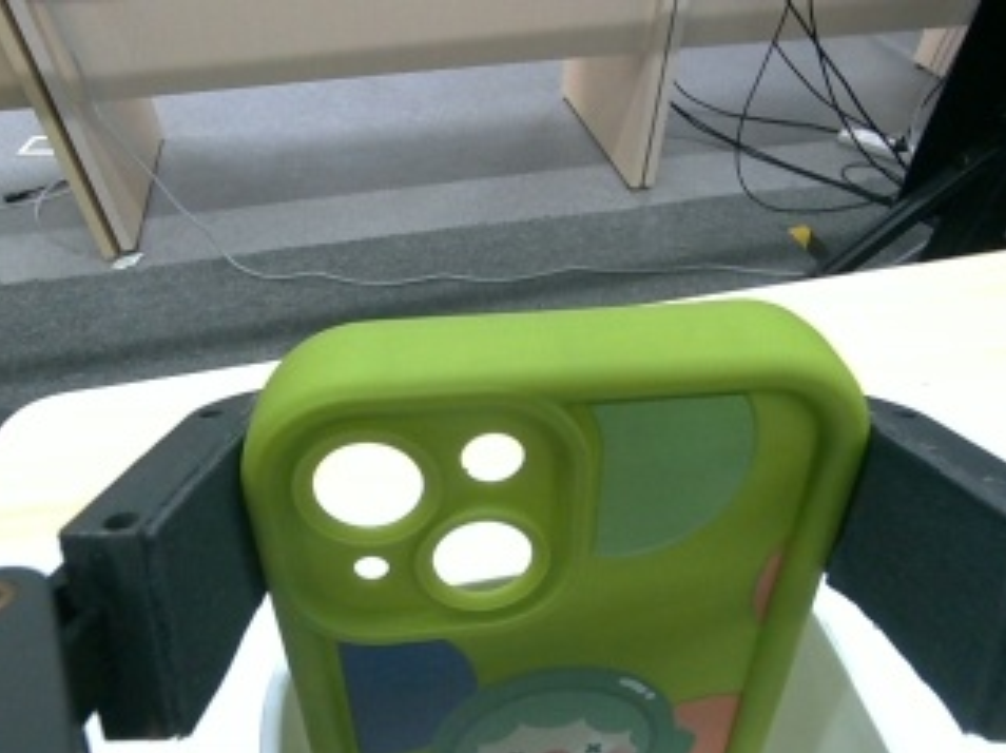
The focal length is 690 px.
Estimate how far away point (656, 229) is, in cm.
156.2
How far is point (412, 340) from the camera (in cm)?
8.0
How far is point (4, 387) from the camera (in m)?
1.21
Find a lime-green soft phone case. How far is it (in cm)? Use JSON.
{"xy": [608, 450], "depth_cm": 8.1}
